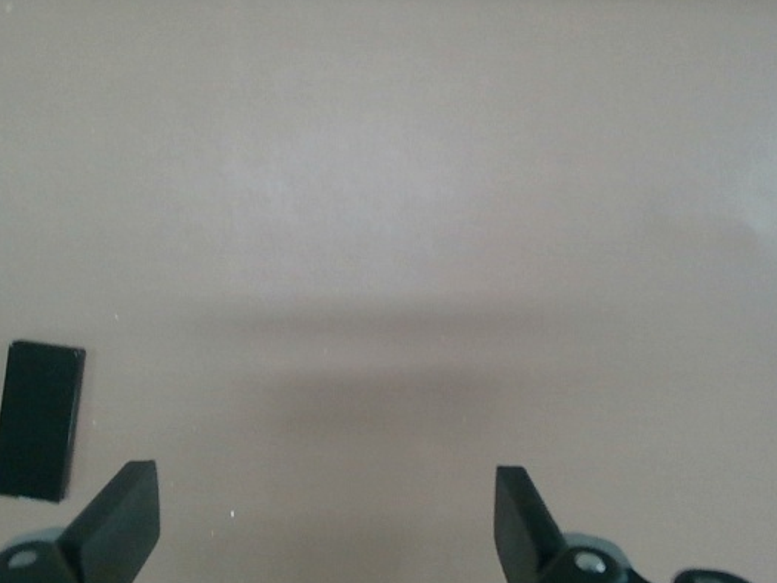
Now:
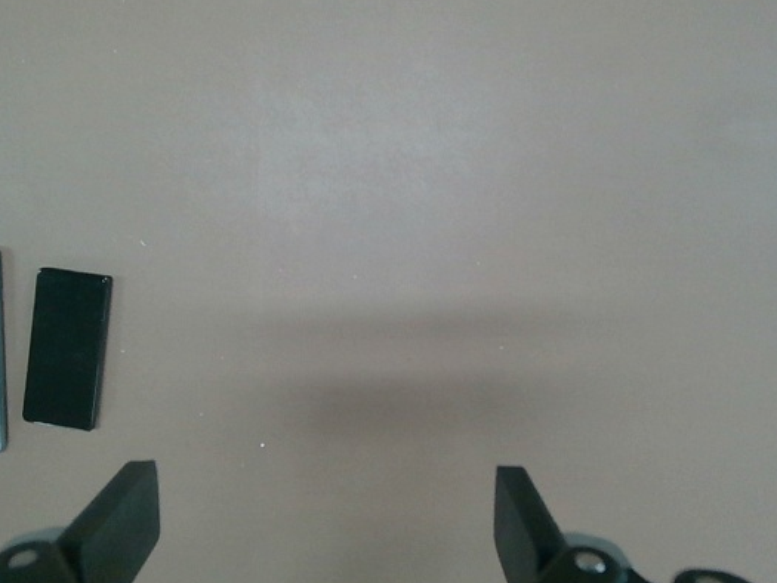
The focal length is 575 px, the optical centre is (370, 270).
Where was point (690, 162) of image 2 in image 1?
[637, 242]
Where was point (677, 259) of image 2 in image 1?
[626, 332]
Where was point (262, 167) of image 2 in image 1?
[235, 244]
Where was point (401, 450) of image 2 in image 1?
[368, 516]
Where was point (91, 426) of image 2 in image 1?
[59, 497]
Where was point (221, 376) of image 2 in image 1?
[192, 446]
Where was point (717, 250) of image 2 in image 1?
[662, 324]
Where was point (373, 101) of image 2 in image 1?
[343, 182]
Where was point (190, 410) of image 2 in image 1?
[161, 480]
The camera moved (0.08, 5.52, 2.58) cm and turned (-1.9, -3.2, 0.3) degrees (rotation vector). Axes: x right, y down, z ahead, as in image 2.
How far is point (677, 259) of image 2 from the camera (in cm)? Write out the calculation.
Same point in image 1: (626, 332)
Lens distortion: small
Without the rotation = (626, 332) rotated by (1.9, 3.2, -0.3) degrees = (665, 313)
Shift in y = 313 - 259 = 54 px
Pixels from centre = 313 - 270 = 43 px
Depth = (focal length · move down - pixels from centre · move ahead) / shift = (575 · 5.52 - 43 · 2.58) / 54 = (3174 - 110.94) / 54 = 3063.06 / 54 = 56.7 cm
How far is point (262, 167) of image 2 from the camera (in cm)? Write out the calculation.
Same point in image 1: (235, 244)
Lens distortion: small
Without the rotation = (235, 244) rotated by (1.9, 3.2, -0.3) degrees = (268, 226)
Shift in y = 226 - 167 = 59 px
Pixels from centre = 226 - 270 = -44 px
Depth = (focal length · move down - pixels from centre · move ahead) / shift = (575 · 5.52 - (-44) · 2.58) / 59 = (3174 - (-113.52)) / 59 = 3287.52 / 59 = 55.7 cm
